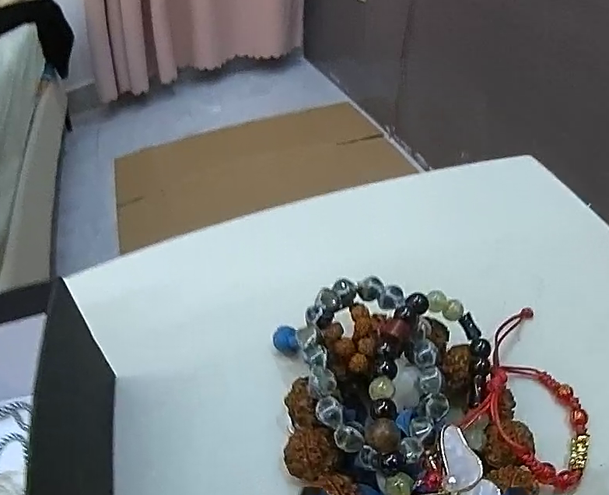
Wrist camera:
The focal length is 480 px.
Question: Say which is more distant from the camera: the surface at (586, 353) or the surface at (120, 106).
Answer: That's the surface at (120, 106).

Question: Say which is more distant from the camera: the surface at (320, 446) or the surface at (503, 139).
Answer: That's the surface at (503, 139).

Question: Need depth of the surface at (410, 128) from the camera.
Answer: 1120 millimeters.

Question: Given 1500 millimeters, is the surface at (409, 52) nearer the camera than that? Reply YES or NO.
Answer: YES

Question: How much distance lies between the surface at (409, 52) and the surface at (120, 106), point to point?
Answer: Looks like 978 millimeters.

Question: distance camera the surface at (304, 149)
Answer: Estimated at 1182 millimeters.

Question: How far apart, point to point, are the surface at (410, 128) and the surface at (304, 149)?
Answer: Around 259 millimeters, point to point.

